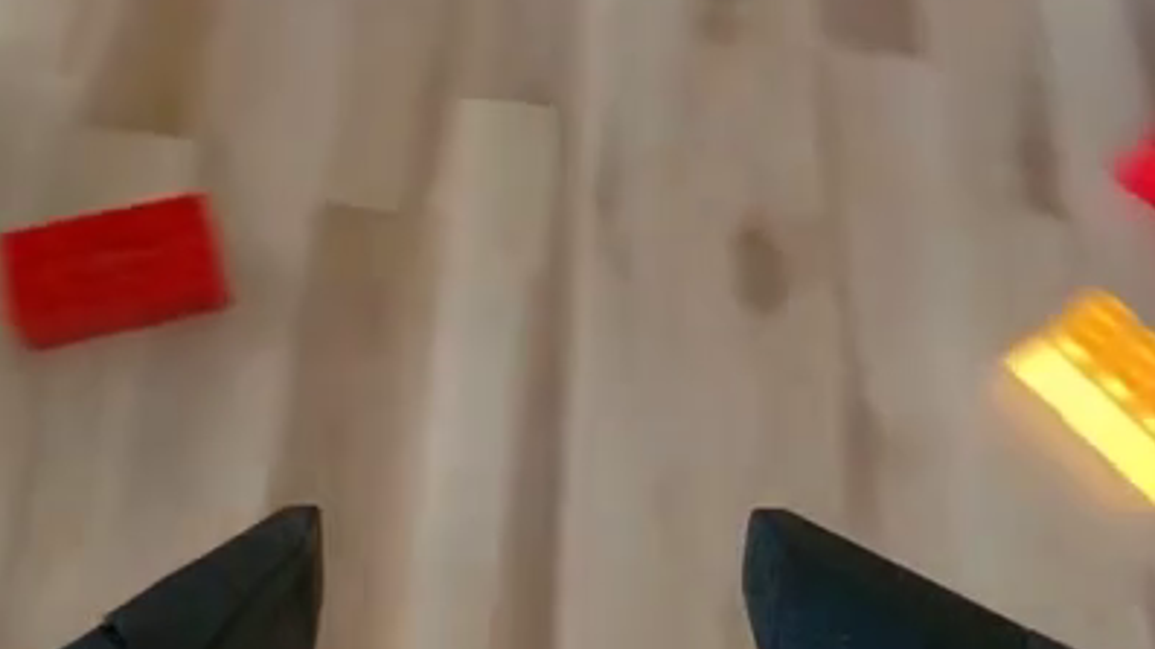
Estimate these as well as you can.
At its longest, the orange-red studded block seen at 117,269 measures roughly 6 centimeters.
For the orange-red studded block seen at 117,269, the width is 3 centimeters.
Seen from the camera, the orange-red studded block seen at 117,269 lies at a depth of 28 centimeters.
